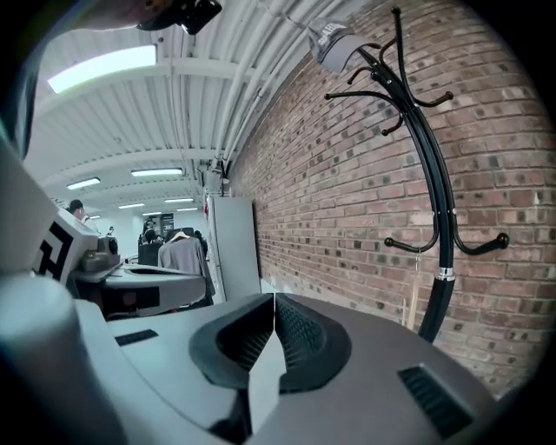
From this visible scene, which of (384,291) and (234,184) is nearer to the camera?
(384,291)

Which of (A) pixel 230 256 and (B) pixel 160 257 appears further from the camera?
(A) pixel 230 256

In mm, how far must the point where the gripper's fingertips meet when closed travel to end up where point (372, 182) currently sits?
696

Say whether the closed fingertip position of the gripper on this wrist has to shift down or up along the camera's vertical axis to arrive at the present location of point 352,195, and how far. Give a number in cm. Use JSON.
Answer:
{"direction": "up", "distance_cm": 22.4}

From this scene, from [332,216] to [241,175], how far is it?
2132 mm

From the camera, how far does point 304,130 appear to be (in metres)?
0.864

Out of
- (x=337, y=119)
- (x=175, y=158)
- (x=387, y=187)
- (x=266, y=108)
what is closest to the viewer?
(x=387, y=187)

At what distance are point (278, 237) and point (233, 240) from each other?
647 millimetres

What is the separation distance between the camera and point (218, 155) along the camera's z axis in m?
2.310

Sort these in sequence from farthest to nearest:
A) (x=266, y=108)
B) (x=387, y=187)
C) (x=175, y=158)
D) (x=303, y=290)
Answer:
(x=175, y=158) → (x=266, y=108) → (x=303, y=290) → (x=387, y=187)

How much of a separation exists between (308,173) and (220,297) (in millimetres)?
1771

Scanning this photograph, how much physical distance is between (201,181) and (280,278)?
3.757m

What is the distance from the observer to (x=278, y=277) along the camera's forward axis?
143.5cm

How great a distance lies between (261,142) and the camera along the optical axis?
4.989 ft

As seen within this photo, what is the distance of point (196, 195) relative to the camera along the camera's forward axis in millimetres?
4506

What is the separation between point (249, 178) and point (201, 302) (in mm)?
1775

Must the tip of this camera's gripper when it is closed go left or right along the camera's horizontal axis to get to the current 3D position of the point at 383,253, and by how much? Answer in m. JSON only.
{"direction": "right", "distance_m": 0.523}

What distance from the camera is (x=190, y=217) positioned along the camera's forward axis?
4.633 metres

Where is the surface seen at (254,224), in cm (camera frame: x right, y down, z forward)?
(-30.8, -4.7, 195.6)

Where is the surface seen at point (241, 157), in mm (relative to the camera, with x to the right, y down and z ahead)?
(-651, -1364, 2338)

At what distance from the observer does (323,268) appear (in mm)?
860

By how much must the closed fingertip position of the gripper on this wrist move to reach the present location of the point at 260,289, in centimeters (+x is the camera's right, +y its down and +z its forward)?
(-20.6, 86.5, 173.0)

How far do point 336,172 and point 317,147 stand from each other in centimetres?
25.1

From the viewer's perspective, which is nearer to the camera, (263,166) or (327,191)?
(327,191)

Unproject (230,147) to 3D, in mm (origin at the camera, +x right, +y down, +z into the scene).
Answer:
(-782, -1436, 2066)

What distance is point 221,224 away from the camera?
5.188ft

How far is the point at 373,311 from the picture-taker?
537mm
